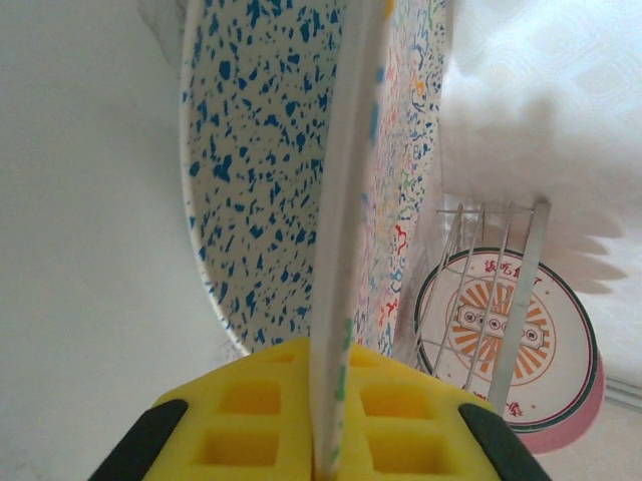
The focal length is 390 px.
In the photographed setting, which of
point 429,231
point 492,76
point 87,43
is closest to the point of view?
point 87,43

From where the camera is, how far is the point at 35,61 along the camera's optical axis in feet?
0.274

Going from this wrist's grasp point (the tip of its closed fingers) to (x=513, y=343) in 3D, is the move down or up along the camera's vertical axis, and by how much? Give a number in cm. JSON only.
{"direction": "down", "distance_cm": 5.8}

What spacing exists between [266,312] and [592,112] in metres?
0.310

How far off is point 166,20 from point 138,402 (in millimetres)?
118

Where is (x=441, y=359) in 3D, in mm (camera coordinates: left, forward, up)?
(-118, 378, -116)

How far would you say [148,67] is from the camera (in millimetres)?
106

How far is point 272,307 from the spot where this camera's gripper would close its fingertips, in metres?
0.065

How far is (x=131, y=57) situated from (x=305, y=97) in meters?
0.064

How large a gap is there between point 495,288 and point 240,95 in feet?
1.221

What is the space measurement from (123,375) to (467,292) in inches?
14.35

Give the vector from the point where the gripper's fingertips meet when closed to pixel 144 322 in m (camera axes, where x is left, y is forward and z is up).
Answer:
(0.056, 0.029, 0.003)

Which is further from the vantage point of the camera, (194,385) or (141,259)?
(141,259)

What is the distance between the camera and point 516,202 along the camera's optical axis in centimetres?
42.9

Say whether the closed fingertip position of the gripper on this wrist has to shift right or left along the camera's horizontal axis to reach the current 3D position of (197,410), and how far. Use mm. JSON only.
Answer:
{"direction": "left", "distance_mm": 20}

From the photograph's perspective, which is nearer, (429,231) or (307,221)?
(307,221)

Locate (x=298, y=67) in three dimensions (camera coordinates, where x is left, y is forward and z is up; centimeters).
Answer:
(0.8, 13.9, 6.1)

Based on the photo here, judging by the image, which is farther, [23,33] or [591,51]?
[591,51]

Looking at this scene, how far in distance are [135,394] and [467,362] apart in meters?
0.335

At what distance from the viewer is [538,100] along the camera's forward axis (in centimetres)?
32.0

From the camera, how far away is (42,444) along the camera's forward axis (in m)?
0.103

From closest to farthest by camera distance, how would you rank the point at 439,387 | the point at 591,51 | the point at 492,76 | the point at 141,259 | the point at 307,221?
the point at 439,387 → the point at 141,259 → the point at 307,221 → the point at 591,51 → the point at 492,76

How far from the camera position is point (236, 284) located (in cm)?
13.3

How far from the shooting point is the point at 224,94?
0.361ft

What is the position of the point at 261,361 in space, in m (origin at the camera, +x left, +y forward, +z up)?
(0.012, 0.078, -0.025)

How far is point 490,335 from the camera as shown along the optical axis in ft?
1.298

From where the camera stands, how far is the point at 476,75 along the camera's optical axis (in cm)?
32.5
